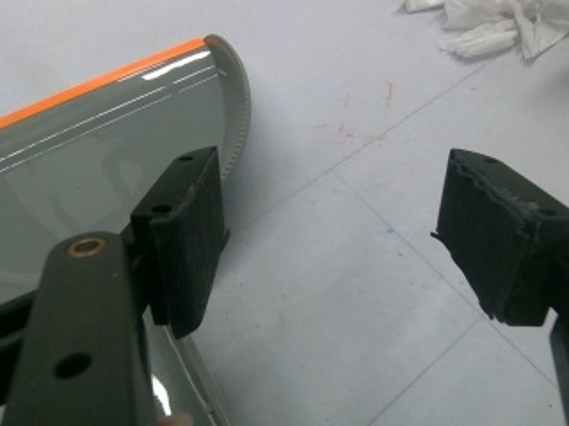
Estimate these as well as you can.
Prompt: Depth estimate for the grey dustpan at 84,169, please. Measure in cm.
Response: Close to 20.3 cm.

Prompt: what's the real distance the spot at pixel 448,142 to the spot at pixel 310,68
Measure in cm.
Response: Approximately 9.2 cm.

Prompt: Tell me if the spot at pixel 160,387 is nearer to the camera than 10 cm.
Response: no

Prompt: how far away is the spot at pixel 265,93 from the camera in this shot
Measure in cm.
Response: 22.0 cm, roughly.

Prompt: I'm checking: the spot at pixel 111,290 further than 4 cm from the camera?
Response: yes

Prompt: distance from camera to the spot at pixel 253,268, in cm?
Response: Depth: 16.6 cm.

